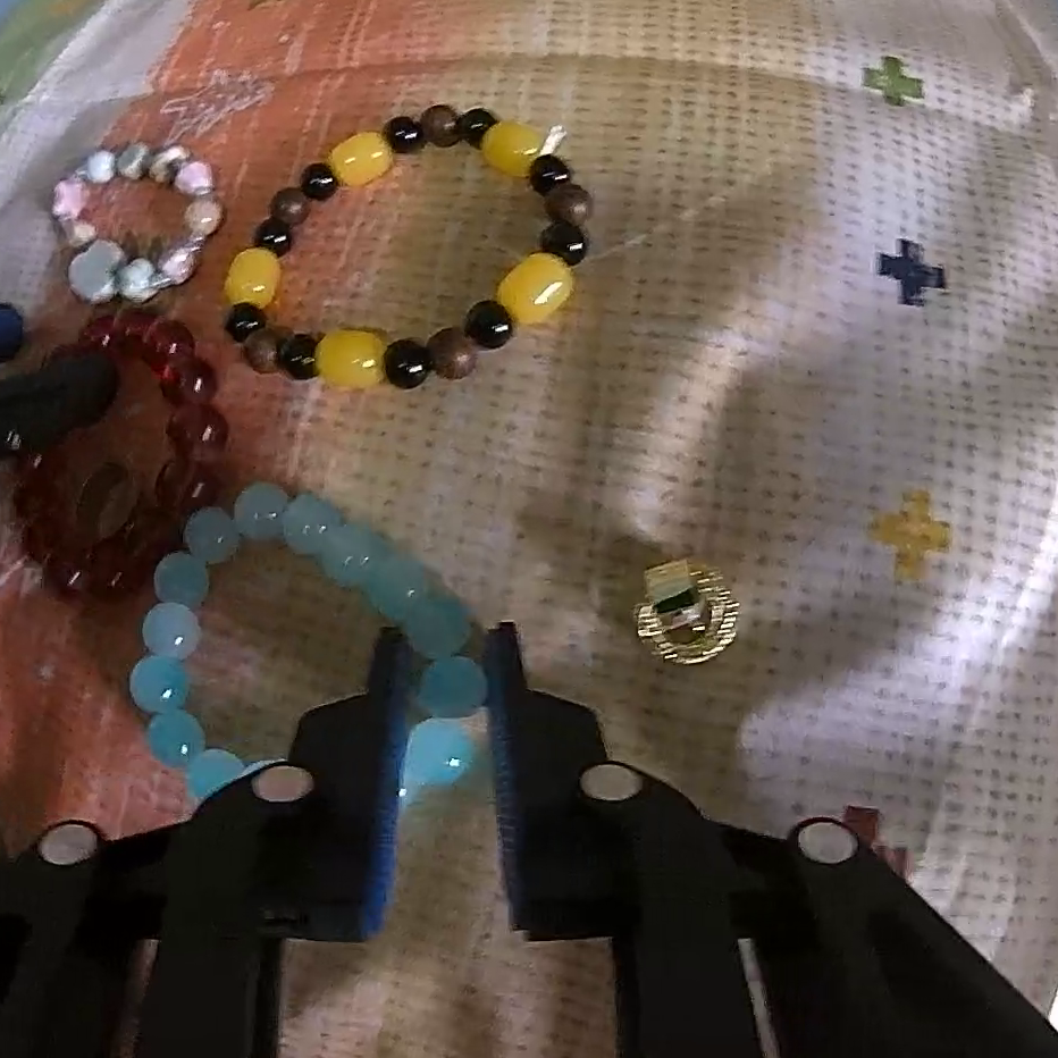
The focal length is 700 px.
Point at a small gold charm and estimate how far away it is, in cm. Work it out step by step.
Pixel: (689, 612)
Edges: (681, 663), (692, 559)
Apparent size = sqrt((692 - 681)^2 + (663 - 559)^2) = 105 px
Physical size ≈ 1.8 cm
Distance = focal length * physical size / apparent size = 700 * 1.8 / 105 = 12.0 cm
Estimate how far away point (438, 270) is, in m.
0.145
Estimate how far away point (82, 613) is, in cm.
14.1
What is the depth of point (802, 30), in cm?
13.9
